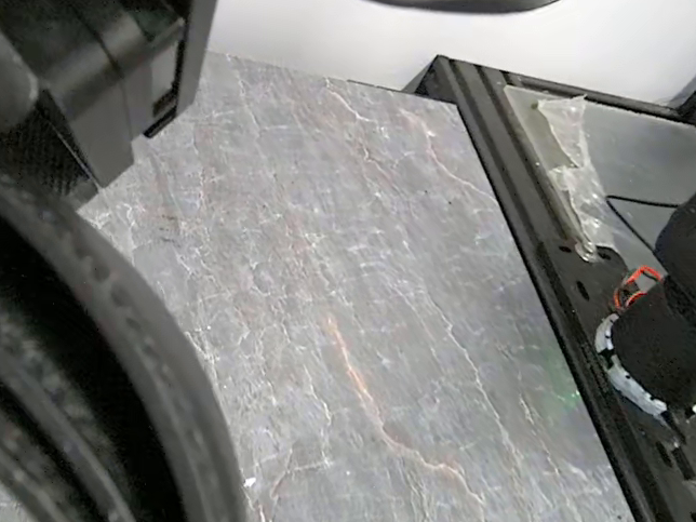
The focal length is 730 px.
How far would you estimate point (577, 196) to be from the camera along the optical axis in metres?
0.645

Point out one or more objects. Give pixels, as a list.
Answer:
- loose belt (90, 366)

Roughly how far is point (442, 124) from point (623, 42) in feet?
0.809

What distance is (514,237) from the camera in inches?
23.38

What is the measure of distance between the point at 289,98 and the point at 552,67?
0.317 m

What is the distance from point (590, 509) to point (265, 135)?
29.6 cm

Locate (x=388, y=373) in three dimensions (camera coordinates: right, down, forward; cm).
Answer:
(2.0, 6.0, 46.1)

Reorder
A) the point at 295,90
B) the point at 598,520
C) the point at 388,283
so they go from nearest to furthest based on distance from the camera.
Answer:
the point at 598,520 < the point at 388,283 < the point at 295,90

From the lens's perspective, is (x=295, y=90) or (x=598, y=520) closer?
(x=598, y=520)

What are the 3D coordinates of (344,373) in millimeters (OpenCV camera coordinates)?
(-6, 59, 446)

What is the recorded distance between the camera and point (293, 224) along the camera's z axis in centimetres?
49.8

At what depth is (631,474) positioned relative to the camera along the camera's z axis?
1.641ft

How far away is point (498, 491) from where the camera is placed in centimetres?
44.9

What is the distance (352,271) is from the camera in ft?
1.626

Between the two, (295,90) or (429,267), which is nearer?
(429,267)

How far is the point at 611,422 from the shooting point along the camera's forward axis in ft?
1.692

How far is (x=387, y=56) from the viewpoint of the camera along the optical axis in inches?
26.91

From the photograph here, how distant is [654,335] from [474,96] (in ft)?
0.836
